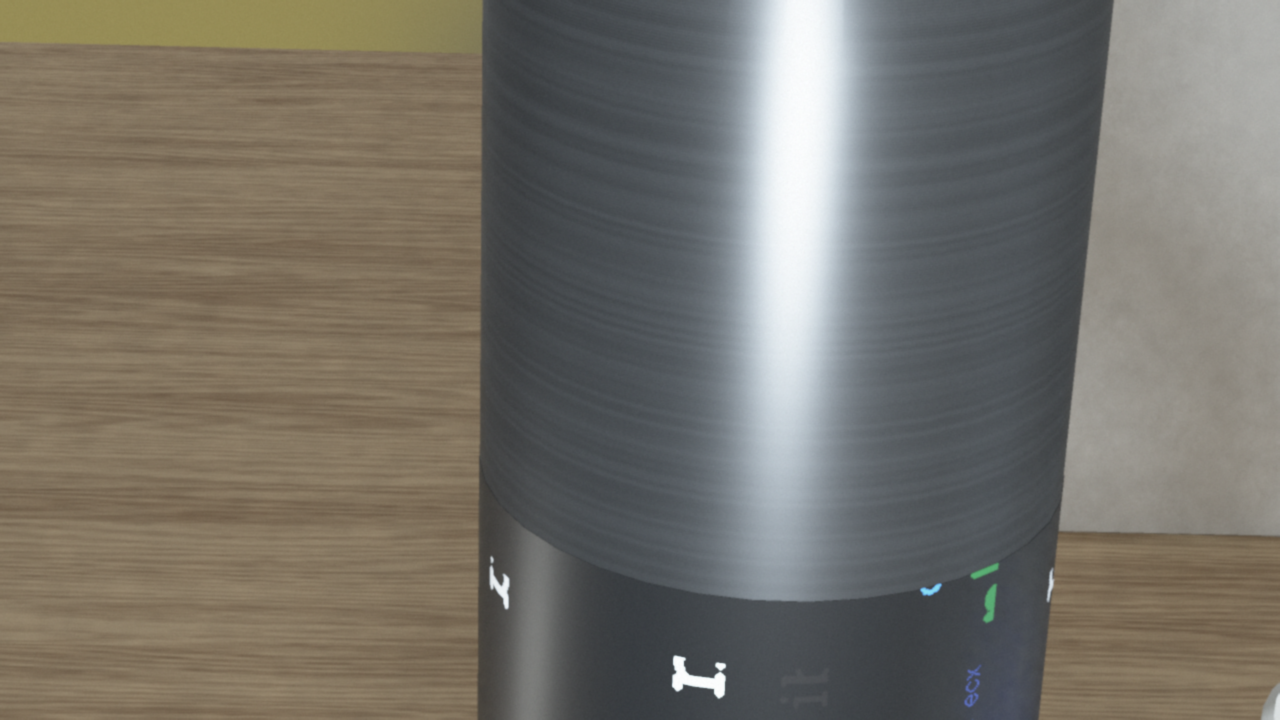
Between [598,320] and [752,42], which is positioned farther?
[598,320]

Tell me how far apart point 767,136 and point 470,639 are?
304.5 cm

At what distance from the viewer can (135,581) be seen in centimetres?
347.3

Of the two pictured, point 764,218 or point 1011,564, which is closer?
point 764,218

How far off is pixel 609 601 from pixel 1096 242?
3147 millimetres

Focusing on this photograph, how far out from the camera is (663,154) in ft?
1.183

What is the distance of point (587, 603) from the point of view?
1.295ft

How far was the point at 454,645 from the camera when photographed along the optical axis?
3.357 metres

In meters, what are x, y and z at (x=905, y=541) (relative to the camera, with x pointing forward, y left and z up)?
(0.384, -0.036, -0.025)

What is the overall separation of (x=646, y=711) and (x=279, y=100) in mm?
4730

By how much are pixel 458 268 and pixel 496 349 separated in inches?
157.42

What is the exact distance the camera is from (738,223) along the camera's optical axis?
361mm

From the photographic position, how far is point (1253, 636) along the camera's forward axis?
3.432 meters

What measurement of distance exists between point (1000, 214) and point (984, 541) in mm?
50

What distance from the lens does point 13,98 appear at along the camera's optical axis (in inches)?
197.66

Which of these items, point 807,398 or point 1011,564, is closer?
point 807,398

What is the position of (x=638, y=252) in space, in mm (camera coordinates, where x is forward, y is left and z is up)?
(368, 0, 14)

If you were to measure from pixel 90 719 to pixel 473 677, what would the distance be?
0.444 metres

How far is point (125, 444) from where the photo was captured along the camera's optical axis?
12.492 ft

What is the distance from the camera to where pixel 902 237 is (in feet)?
1.191

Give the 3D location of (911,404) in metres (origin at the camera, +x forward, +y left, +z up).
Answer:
(0.374, -0.036, -0.006)
